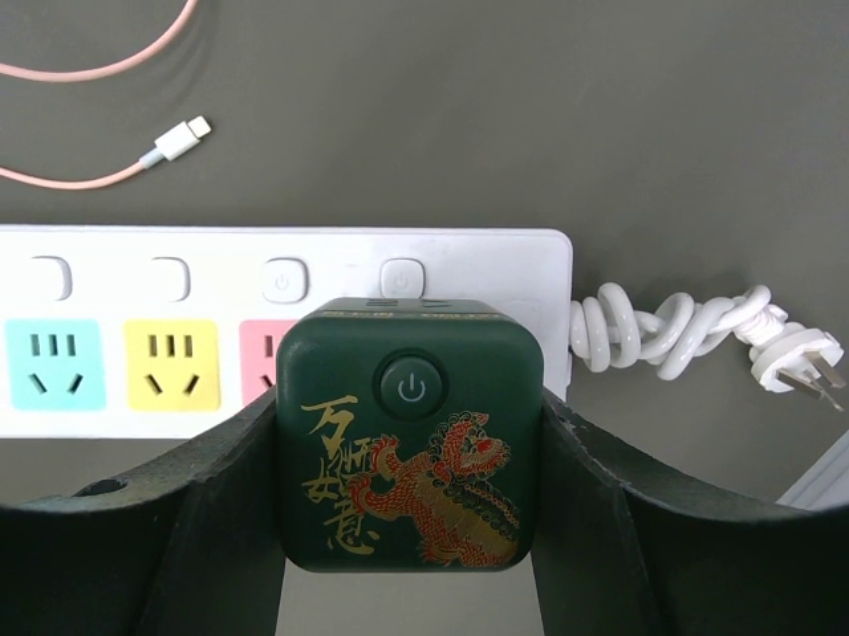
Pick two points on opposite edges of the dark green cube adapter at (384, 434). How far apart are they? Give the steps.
True size: about 5.5 cm
Edge pixels: (280, 434), (537, 434)
Size in the image = 537 - 280 = 257 px
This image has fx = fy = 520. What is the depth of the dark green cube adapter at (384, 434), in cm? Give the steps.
Distance = focal length * true size / size in the image = 520 * 5.5 / 257 = 11.1 cm
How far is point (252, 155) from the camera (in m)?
0.206
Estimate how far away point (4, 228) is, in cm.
18.3
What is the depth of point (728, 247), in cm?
21.6
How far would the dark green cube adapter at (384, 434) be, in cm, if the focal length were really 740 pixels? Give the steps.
Distance = focal length * true size / size in the image = 740 * 5.5 / 257 = 15.8 cm
